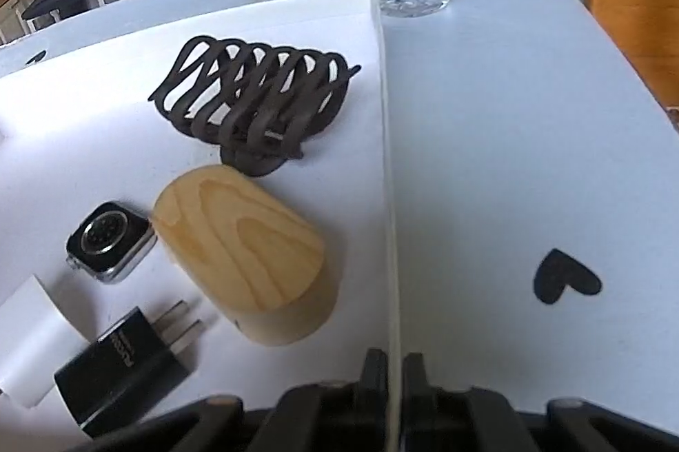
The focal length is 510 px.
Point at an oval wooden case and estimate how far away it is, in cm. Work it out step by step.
Location: (249, 258)
Opposite edges: (202, 293), (294, 210)
Span in pixels = sqrt((294 - 202)^2 + (293 - 210)^2) = 124 px
Real span ≈ 4.6 cm
Depth = focal length * real span / span in pixels = 510 * 4.6 / 124 = 18.9 cm
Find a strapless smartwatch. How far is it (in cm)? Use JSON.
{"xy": [112, 240], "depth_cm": 20.7}
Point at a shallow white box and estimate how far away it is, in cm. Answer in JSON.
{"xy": [387, 175], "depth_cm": 23.4}
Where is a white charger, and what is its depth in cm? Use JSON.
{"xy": [32, 347], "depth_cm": 15.8}
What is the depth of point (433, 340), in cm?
17.9
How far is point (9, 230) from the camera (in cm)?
24.0
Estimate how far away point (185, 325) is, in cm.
18.9
